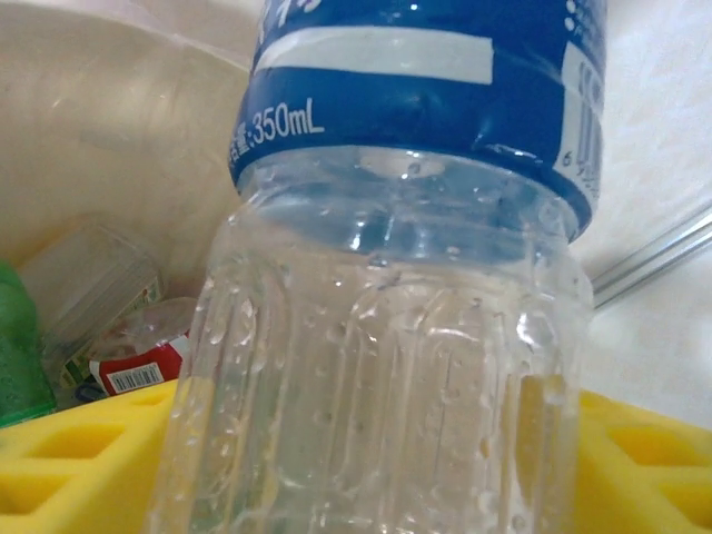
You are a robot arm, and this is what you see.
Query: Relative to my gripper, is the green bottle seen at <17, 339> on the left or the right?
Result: Left
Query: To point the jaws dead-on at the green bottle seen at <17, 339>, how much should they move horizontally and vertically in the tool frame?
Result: 14.8 cm to the left, 4.7 cm down
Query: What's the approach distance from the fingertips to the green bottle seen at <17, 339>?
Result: 7.5 cm
